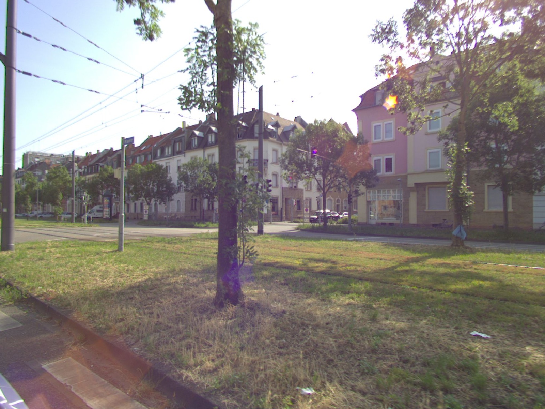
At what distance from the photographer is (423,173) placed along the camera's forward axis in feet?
106

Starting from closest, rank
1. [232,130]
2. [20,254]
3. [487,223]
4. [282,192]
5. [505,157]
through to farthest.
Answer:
[232,130]
[20,254]
[505,157]
[487,223]
[282,192]

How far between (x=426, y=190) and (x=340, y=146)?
1099cm

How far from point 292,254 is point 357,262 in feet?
7.88

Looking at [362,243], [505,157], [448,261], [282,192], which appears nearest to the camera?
[448,261]

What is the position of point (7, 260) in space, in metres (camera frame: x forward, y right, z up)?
(9.07, -7.30, -1.50)

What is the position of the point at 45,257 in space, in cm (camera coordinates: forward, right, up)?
(967, -665, -151)

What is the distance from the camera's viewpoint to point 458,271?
7.66 meters

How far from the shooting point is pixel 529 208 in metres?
28.0

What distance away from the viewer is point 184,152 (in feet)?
192

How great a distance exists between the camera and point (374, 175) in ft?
99.6

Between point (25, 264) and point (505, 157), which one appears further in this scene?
point (505, 157)

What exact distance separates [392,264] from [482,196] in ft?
85.8

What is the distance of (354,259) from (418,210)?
26275 mm

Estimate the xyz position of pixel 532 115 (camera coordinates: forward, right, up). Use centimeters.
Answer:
(1867, 1382, 463)

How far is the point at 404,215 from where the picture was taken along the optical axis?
34.3 m

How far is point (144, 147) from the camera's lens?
76.7 metres

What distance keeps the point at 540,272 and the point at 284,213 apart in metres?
45.7

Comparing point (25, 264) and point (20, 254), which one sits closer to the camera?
point (25, 264)

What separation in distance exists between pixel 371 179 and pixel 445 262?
19923 mm

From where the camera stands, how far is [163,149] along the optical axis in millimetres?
63620

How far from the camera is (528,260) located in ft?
31.9

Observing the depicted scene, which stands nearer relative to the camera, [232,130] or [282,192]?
[232,130]
